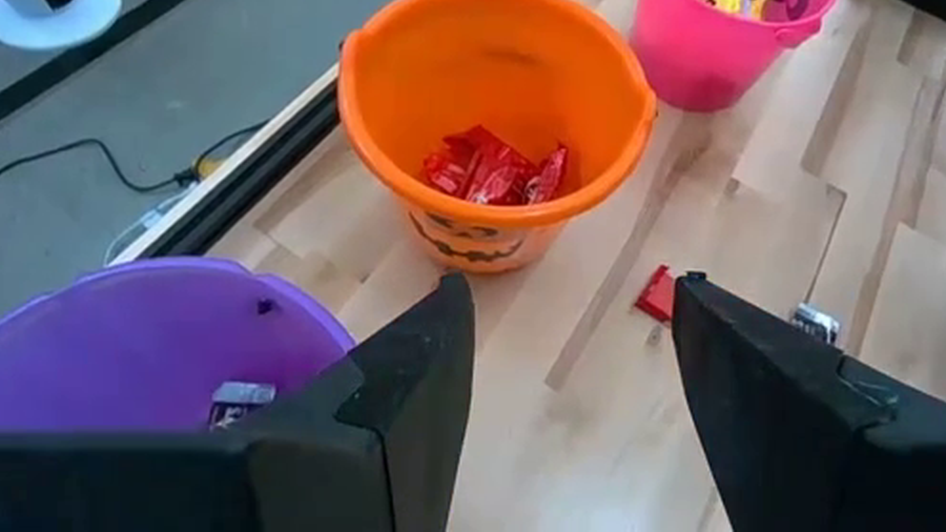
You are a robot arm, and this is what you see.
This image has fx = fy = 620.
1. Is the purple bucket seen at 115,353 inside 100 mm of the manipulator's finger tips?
No
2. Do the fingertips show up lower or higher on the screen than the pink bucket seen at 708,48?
Lower
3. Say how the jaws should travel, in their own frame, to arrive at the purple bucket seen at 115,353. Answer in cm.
19.5 cm to the left, 10.8 cm down, 14.0 cm forward
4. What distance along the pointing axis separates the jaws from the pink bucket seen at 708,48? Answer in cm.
36.1 cm
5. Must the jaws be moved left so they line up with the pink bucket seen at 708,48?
No
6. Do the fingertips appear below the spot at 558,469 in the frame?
No
